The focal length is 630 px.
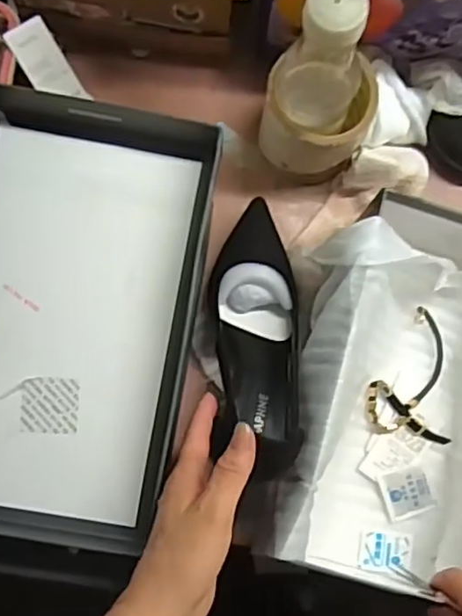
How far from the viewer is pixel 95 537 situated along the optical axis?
1.403ft

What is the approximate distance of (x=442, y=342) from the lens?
564 mm

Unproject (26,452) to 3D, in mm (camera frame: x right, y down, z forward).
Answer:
(-145, 103, 442)

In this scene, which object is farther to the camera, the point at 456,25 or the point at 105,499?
the point at 456,25

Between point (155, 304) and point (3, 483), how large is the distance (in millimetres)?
167

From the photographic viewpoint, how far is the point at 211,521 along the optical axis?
354 mm

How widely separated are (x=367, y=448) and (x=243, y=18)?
38.5 cm

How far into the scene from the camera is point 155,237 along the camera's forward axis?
0.485 m

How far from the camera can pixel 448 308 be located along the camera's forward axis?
0.565 m

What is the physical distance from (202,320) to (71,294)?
126 mm

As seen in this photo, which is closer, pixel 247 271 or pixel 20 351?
pixel 20 351

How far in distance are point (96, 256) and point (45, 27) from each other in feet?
0.726

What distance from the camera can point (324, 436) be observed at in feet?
1.498

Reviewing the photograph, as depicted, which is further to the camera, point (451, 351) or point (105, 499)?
point (451, 351)

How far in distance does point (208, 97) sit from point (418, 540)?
0.441 meters

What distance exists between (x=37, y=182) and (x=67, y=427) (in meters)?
0.188

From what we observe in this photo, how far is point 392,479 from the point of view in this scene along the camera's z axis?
532mm

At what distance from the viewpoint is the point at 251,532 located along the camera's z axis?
520 millimetres

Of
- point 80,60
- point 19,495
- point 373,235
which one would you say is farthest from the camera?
point 80,60

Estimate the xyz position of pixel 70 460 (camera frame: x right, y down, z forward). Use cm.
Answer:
(-11.5, 11.0, 44.3)

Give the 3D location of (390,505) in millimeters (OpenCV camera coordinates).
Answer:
(137, 171, 528)

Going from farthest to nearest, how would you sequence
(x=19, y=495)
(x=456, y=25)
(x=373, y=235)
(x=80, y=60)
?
(x=80, y=60), (x=456, y=25), (x=373, y=235), (x=19, y=495)

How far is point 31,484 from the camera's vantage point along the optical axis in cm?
43.7
